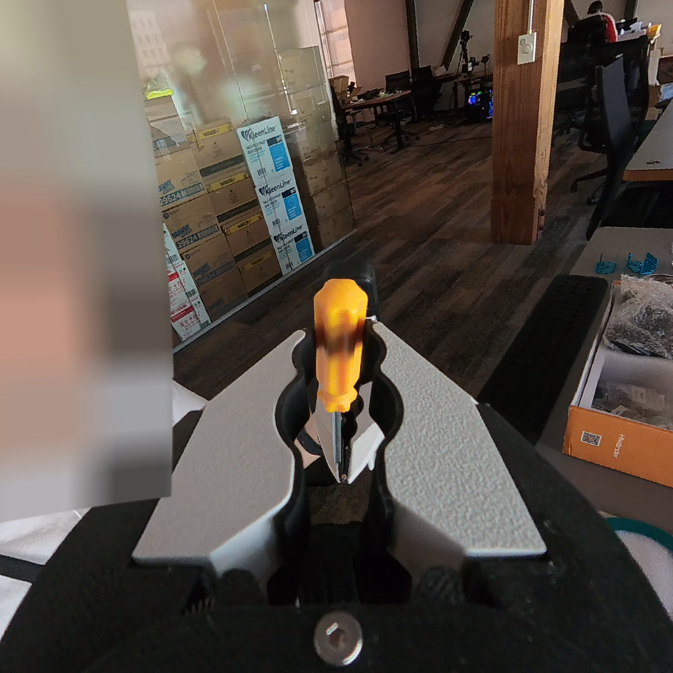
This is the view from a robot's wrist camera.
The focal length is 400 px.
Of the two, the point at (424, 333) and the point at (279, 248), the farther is the point at (279, 248).
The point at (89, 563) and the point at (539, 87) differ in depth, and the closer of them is the point at (89, 563).
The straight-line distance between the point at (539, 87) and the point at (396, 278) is 128 centimeters.
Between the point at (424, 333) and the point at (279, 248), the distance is 145 centimeters.
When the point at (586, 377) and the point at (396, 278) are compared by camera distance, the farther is the point at (396, 278).
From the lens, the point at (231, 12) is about 246 centimeters away.
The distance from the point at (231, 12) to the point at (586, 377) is 290 centimeters.
